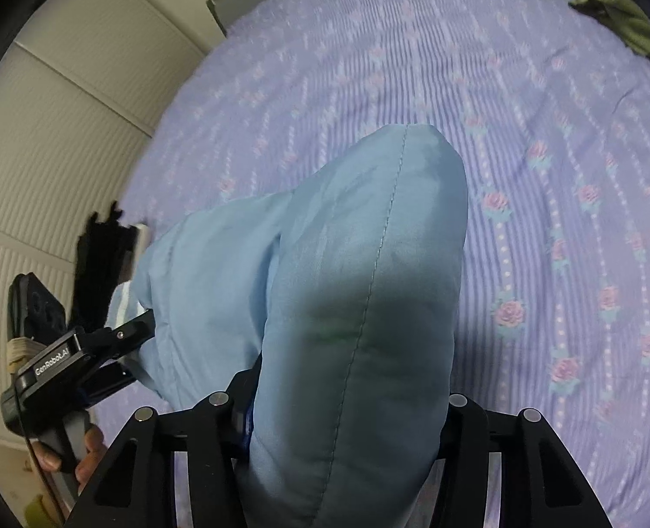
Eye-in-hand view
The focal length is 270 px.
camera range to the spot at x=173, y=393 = 5 in
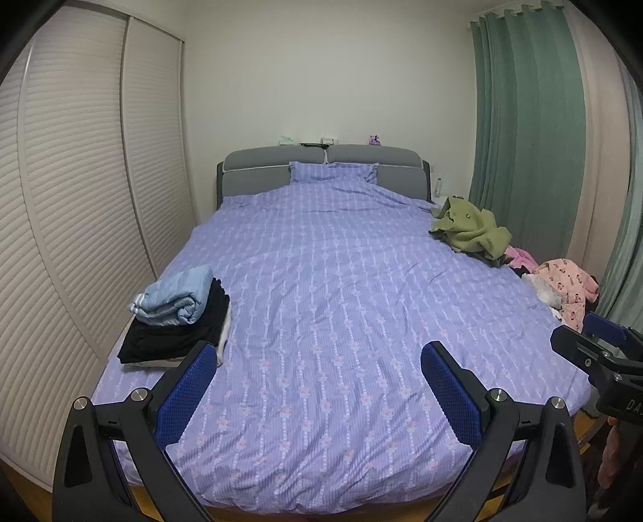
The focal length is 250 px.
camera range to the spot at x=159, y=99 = 52 in
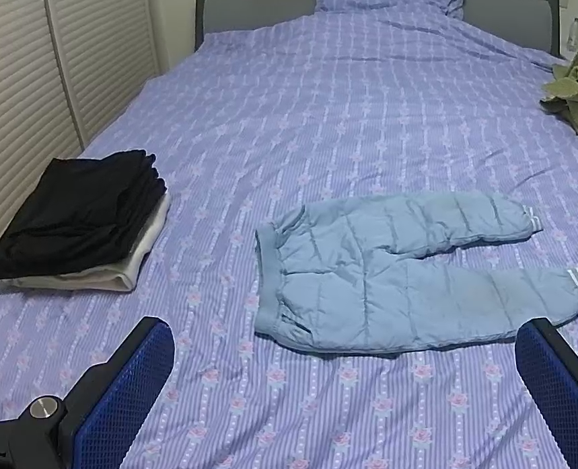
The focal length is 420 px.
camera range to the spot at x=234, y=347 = 23 in
